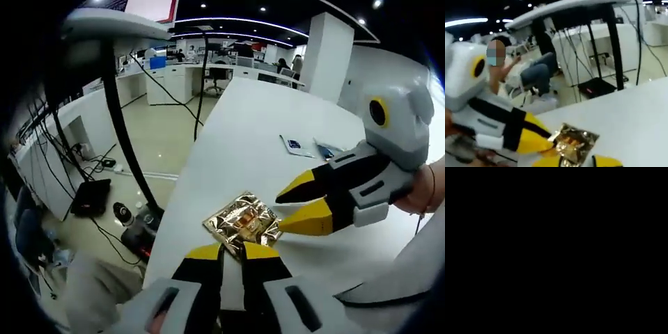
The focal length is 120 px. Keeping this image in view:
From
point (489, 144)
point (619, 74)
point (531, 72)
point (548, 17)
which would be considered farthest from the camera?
point (531, 72)

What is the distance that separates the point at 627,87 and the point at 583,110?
1.384 metres

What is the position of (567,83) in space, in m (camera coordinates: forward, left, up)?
(1.775, -0.169, 0.009)

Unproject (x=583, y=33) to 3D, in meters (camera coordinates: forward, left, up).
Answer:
(1.411, -0.320, 0.662)

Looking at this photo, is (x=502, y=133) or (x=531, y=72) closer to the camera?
(x=502, y=133)

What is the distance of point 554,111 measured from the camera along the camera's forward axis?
21.8cm

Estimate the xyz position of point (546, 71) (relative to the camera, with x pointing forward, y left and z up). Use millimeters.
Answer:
(1272, 105, 129)

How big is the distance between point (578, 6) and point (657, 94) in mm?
215

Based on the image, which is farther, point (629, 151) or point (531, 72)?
point (531, 72)

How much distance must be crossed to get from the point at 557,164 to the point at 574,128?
8.7cm

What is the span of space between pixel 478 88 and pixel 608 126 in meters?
0.187

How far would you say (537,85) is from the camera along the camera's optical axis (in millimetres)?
1277

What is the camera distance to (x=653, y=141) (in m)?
0.096

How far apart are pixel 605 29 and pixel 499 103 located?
1638 mm

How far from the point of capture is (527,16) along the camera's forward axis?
0.521 feet

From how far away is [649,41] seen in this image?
7.407ft

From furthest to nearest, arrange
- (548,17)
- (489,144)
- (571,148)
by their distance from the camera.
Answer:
(548,17) → (571,148) → (489,144)

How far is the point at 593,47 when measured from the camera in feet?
4.288

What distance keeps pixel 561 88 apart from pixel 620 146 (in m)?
1.725

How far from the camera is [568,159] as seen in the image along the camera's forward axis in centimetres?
12.3

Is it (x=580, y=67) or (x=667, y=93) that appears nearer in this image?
(x=667, y=93)

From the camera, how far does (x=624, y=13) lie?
276.8 centimetres

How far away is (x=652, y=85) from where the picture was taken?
182mm
